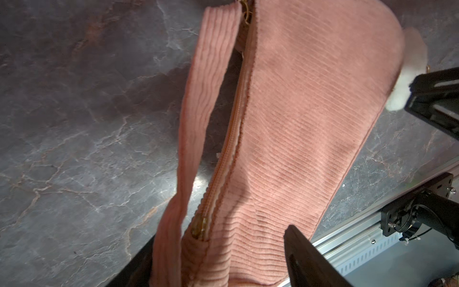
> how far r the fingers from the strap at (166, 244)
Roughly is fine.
4cm
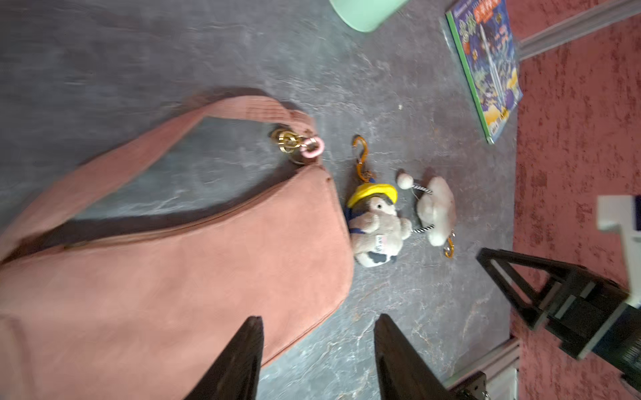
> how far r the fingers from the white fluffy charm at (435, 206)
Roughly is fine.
29cm
